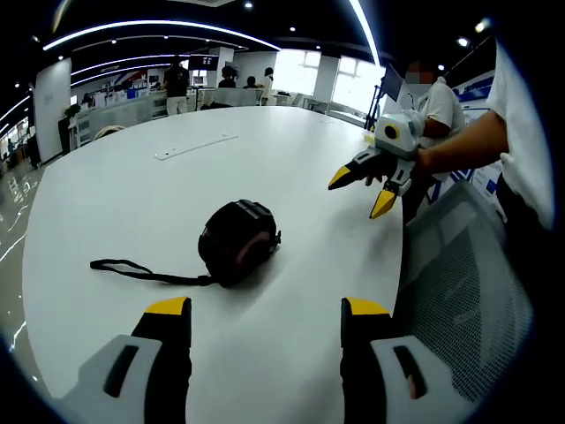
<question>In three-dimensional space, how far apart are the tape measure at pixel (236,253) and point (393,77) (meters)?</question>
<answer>2.47</answer>
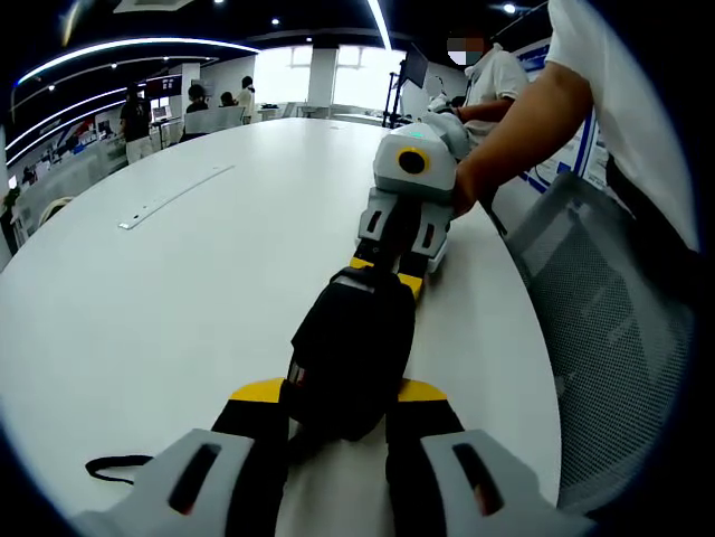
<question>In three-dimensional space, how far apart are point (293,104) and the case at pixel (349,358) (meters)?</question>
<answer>6.04</answer>
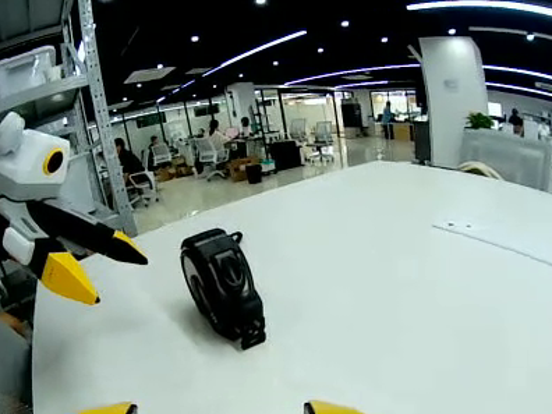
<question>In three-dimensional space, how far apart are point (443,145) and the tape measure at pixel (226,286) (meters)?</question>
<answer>5.24</answer>
